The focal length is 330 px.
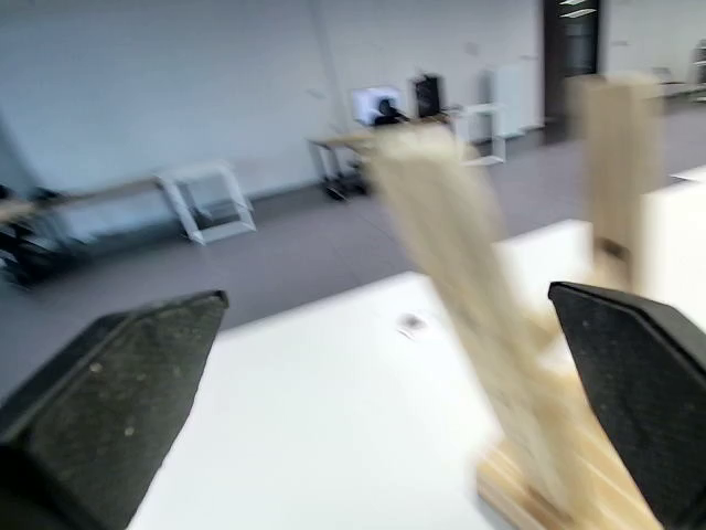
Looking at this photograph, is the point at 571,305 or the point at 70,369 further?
the point at 571,305

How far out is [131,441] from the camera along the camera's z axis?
0.061 m

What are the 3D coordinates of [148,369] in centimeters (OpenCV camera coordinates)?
(-4.1, 1.7, 6.5)

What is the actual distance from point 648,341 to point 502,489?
0.666 ft

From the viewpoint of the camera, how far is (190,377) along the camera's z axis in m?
0.079

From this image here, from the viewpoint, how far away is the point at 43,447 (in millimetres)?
45

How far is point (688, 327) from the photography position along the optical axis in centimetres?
6.1

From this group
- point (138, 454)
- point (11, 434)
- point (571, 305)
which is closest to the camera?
point (11, 434)

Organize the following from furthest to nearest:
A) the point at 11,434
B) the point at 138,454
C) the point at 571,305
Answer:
the point at 571,305, the point at 138,454, the point at 11,434

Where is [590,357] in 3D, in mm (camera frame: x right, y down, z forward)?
(55, 18, 80)

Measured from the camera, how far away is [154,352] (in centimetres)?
6.7

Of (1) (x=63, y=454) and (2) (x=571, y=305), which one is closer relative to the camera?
(1) (x=63, y=454)

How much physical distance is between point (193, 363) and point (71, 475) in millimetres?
33

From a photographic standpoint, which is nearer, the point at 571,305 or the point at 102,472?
the point at 102,472

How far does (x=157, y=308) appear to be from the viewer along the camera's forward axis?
0.228 feet

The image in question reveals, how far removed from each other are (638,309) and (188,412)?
9.9 centimetres

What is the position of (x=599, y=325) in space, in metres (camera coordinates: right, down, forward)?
(0.054, 0.010, 0.076)

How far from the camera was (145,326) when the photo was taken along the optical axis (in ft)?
0.212

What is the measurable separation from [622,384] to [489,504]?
20.9 cm

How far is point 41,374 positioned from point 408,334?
14.78 inches

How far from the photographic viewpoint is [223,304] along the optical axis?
0.309 ft

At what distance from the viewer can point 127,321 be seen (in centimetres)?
6.2
